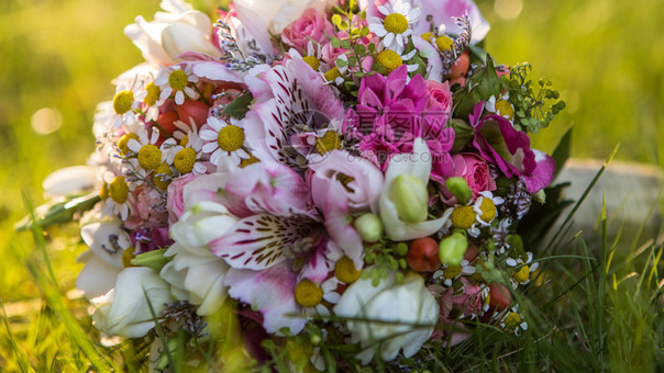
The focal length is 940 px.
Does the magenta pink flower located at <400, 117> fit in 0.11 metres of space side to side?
Yes.

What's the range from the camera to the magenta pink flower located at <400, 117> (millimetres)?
403 millimetres.

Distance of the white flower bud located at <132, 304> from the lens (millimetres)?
410 millimetres.

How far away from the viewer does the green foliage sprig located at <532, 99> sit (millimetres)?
430 millimetres.

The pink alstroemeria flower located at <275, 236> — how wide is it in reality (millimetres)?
70 millimetres.

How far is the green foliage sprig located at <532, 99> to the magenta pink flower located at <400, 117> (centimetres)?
6.8 centimetres.

